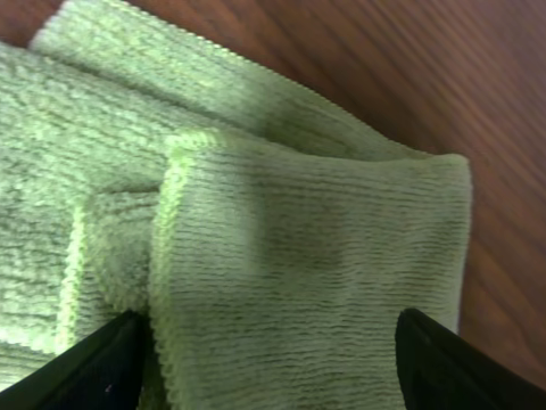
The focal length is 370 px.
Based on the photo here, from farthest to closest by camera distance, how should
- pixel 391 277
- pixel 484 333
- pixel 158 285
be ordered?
1. pixel 484 333
2. pixel 391 277
3. pixel 158 285

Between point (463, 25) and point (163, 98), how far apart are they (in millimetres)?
149

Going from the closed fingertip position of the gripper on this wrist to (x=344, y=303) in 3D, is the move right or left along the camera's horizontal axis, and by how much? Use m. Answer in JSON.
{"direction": "right", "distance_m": 0.025}

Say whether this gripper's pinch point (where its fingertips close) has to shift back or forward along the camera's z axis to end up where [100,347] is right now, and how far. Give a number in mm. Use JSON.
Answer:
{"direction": "back", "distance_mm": 22}

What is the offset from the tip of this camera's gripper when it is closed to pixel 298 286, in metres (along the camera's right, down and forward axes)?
(0.010, -0.010, 0.016)

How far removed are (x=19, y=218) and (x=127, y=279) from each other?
3.3 centimetres

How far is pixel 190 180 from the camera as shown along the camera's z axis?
0.309 ft

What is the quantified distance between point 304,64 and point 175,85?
53 millimetres

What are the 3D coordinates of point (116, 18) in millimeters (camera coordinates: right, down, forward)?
(-49, -59, 114)

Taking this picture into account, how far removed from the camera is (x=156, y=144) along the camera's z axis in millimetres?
106

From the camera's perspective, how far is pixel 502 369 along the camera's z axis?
0.213 feet

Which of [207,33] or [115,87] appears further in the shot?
[207,33]

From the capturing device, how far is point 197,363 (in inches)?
3.73

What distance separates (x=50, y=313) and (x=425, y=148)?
0.154 meters

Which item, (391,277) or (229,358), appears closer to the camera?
(229,358)

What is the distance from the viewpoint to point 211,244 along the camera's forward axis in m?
0.097

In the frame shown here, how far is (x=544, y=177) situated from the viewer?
0.193 m

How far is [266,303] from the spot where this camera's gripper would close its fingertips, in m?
0.013

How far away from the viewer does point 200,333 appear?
9.6cm

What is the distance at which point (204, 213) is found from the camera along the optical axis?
96mm

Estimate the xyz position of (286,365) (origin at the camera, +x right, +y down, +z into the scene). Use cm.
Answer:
(0.4, 4.7, 10.8)

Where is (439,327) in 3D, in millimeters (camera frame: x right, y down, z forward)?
(37, 27, 82)

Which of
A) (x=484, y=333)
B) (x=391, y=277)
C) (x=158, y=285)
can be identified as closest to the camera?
(x=158, y=285)

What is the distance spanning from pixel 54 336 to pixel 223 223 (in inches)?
2.11

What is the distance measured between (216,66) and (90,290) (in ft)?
0.262

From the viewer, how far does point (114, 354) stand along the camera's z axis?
3.02 inches
